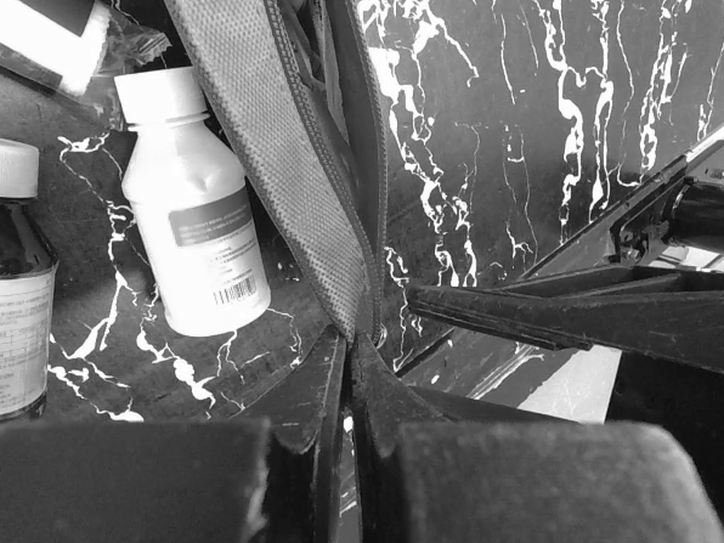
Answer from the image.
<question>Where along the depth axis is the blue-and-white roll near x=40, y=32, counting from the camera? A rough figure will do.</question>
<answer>142 mm</answer>
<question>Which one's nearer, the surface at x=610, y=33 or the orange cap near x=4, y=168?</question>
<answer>the orange cap near x=4, y=168</answer>
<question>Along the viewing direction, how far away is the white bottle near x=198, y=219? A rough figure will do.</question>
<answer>172 mm</answer>
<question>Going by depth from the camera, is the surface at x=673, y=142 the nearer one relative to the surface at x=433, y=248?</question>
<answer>no</answer>
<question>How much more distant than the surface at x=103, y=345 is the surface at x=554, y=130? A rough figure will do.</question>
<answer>131 mm</answer>
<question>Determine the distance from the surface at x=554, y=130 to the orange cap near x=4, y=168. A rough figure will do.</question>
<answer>322 mm</answer>
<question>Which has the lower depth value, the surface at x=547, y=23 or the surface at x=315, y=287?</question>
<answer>the surface at x=315, y=287</answer>
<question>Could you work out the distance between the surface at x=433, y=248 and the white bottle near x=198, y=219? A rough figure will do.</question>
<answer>170 mm</answer>
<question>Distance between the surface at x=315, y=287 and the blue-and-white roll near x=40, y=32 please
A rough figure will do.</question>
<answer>117 mm</answer>
